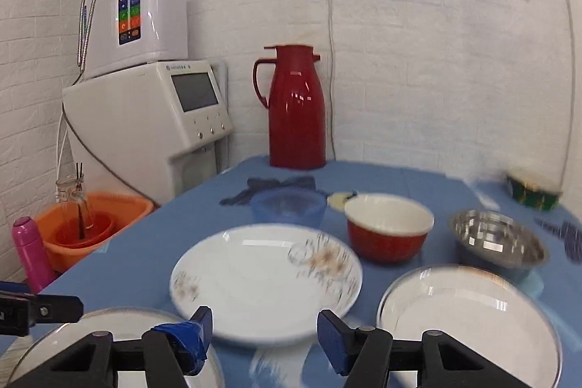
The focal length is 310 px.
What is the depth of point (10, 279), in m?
0.693
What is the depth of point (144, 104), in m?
0.622
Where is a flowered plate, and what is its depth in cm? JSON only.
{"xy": [267, 281], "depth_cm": 32.1}
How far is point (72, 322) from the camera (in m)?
0.168
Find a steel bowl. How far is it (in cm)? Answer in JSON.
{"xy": [491, 242], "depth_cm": 32.5}
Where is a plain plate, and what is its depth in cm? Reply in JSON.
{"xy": [469, 303], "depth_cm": 24.9}
